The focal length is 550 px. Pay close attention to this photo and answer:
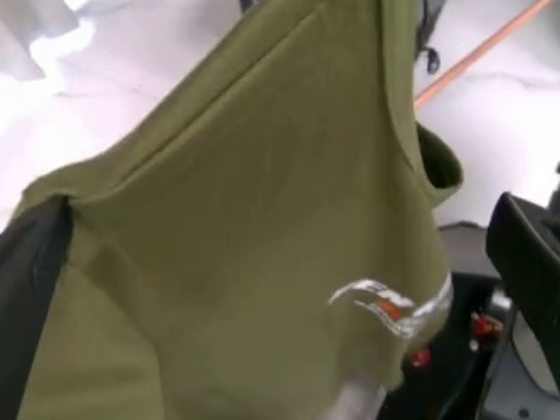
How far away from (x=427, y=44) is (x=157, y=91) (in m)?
0.657

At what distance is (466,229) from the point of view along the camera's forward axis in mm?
904

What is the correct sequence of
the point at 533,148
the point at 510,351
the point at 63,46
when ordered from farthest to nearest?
the point at 63,46
the point at 533,148
the point at 510,351

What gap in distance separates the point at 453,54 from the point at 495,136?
232 millimetres

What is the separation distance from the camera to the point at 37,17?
1363 mm

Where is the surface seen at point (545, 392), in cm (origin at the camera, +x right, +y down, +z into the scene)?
(18.1, 12.5, 38.5)

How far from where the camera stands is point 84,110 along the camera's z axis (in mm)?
1365

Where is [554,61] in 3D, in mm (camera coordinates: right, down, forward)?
(610, -332, 1283)

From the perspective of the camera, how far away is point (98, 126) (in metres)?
1.336

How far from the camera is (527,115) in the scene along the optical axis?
123.4cm

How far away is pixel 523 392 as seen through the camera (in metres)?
0.388

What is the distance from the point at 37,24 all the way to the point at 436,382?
4.103ft

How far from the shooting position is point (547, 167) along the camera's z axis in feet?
3.860

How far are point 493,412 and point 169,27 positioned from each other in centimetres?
131.0

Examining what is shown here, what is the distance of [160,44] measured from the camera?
1.425 meters

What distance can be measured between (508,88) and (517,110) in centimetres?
5.9

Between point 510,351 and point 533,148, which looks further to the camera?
point 533,148

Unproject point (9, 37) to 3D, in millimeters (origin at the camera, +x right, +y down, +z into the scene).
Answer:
(-660, -422, 1298)

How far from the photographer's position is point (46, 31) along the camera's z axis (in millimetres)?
1410

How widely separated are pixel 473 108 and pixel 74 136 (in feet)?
3.076

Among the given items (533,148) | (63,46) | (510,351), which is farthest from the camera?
(63,46)
